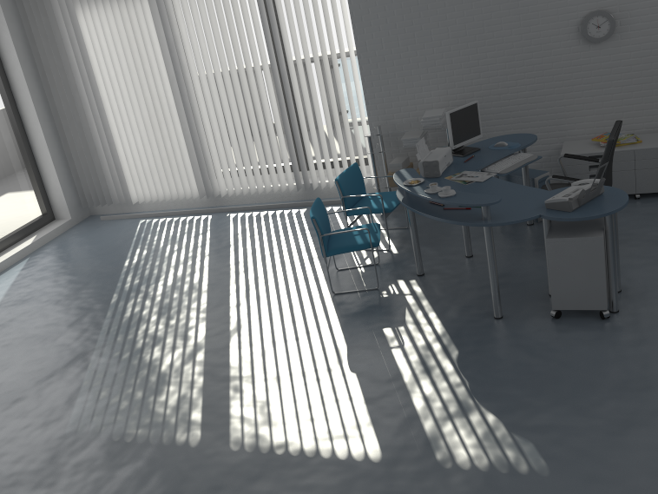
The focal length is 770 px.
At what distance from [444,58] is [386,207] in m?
1.72

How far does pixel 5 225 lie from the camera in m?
9.23

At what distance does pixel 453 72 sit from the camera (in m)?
7.66

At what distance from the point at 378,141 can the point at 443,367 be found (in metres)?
3.67

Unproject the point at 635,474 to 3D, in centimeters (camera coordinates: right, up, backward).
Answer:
(151, -112, -386)

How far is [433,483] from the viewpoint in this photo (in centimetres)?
406

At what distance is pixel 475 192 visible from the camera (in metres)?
5.85

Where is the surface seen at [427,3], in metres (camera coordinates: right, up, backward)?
(0.94, 2.33, -7.48)

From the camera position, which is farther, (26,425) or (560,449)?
(26,425)

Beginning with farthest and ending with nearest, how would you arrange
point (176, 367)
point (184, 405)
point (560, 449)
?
point (176, 367) → point (184, 405) → point (560, 449)

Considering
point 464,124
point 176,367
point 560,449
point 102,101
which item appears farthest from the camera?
point 102,101

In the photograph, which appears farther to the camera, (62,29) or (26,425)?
(62,29)

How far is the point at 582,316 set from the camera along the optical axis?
5379 millimetres

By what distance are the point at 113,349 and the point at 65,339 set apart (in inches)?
25.5

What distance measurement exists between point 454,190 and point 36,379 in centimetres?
356

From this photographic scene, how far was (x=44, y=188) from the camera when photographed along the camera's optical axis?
9.80 metres

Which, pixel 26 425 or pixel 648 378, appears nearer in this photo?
pixel 648 378

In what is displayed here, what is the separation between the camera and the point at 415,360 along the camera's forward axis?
206 inches

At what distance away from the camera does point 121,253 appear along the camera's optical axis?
8.50m

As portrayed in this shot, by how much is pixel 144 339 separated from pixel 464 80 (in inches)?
156

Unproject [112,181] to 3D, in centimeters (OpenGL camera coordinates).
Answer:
(-279, 85, -978)

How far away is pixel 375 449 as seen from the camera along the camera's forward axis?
4.41 meters

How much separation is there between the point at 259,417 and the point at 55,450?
1.39 m
